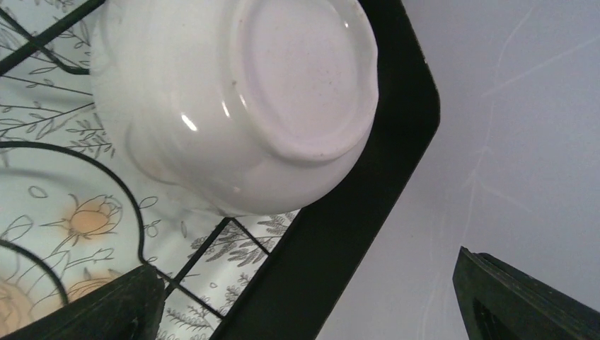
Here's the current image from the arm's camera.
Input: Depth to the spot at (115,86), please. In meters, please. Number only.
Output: 0.091
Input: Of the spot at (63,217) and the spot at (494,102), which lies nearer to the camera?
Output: spot at (63,217)
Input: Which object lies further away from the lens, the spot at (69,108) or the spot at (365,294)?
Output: spot at (365,294)
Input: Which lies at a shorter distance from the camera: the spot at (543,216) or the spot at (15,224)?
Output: spot at (15,224)
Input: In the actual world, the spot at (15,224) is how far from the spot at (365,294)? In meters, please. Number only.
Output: 0.199
